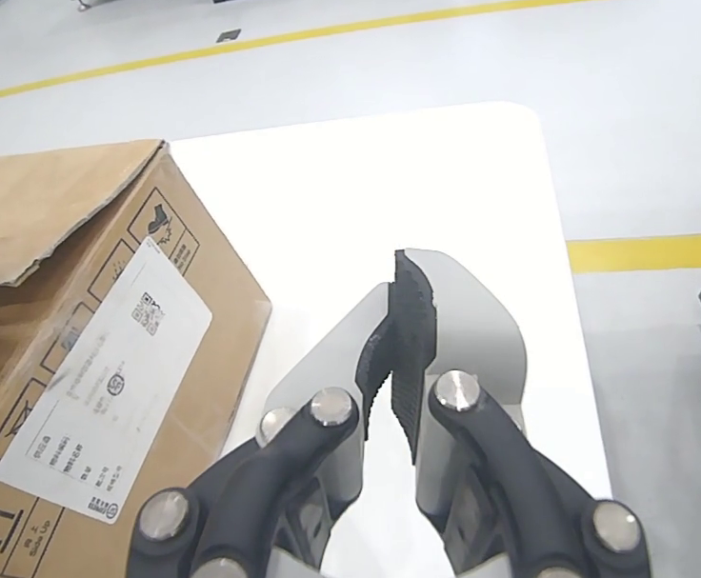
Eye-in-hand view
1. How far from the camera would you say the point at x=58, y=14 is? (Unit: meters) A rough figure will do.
3.14 metres.
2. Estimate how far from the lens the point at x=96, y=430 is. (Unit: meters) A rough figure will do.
0.23 metres.
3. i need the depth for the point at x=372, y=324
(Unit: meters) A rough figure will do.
0.11 metres.
